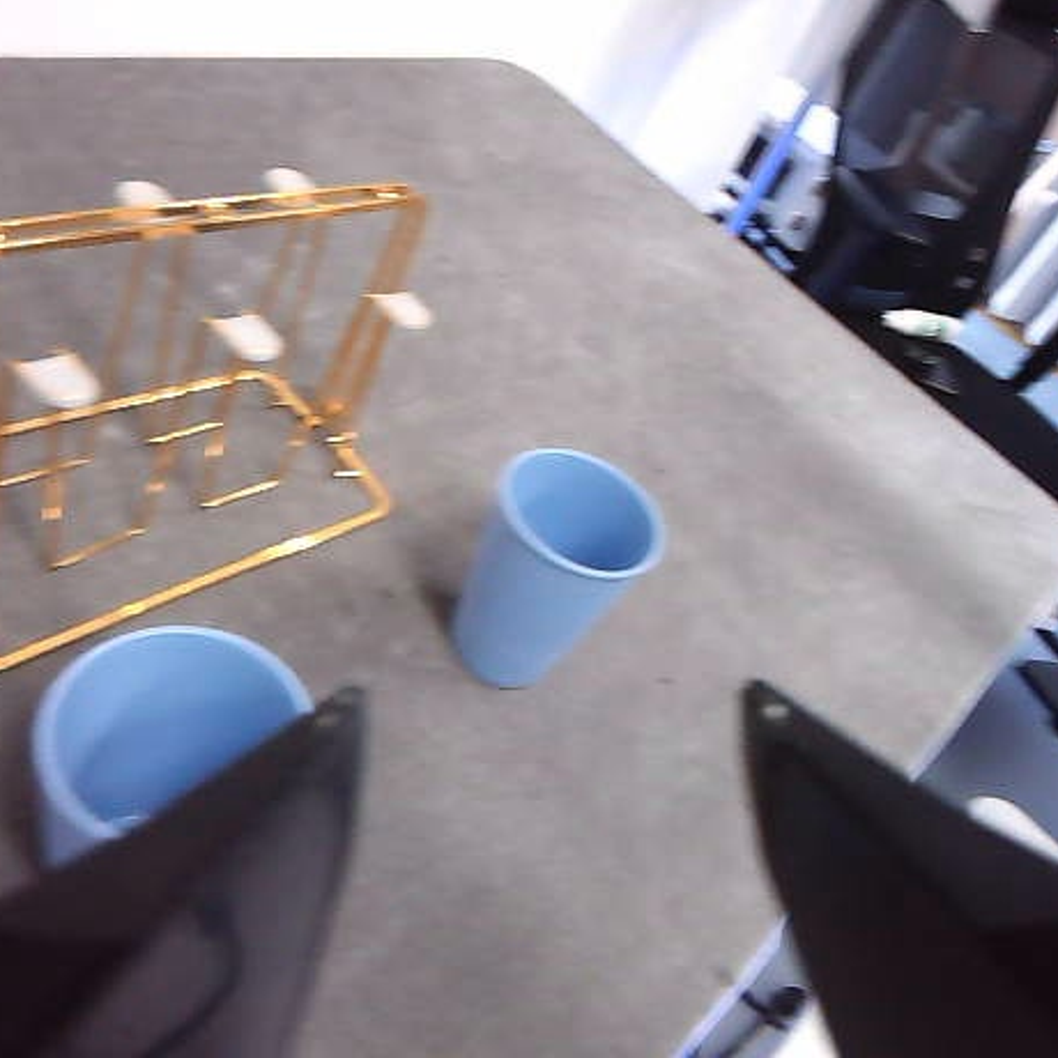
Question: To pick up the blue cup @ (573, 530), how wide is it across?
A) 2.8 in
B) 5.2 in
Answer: A) 2.8 in

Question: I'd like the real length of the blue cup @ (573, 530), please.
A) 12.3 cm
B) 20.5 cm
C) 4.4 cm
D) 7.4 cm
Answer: A) 12.3 cm

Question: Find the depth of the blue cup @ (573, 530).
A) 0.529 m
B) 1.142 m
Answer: A) 0.529 m

